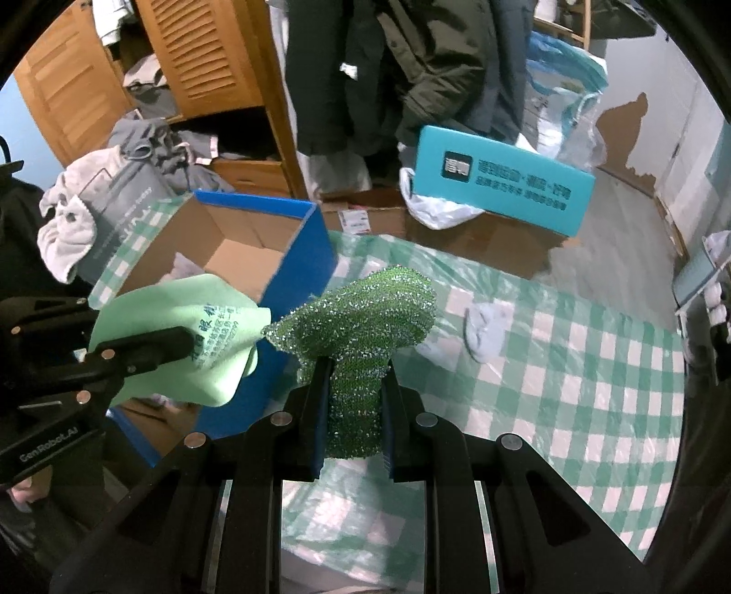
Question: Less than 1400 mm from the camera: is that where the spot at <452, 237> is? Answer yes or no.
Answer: yes

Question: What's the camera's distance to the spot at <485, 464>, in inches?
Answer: 2.4 in

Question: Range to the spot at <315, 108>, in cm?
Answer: 47.9 cm

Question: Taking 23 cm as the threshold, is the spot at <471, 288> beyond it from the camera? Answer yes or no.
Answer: yes

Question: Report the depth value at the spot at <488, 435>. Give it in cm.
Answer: 25.6 cm

